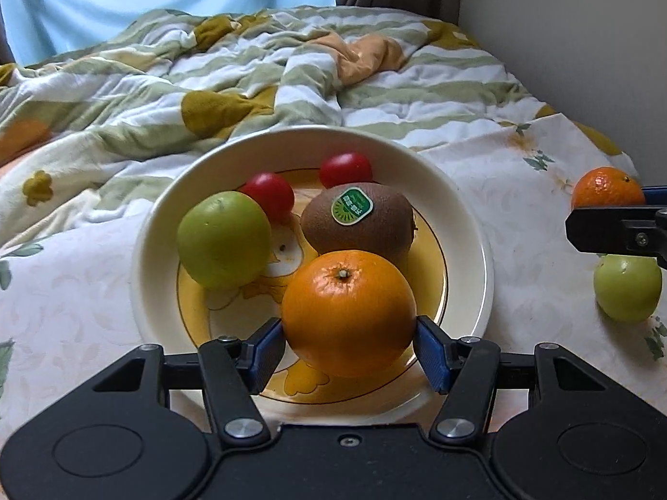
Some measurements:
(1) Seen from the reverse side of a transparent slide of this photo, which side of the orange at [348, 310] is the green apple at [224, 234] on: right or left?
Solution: right
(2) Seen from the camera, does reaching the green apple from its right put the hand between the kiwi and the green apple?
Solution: yes
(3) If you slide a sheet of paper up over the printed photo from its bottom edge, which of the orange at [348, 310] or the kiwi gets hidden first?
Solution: the orange
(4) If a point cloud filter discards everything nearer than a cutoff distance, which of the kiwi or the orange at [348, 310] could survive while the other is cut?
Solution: the kiwi
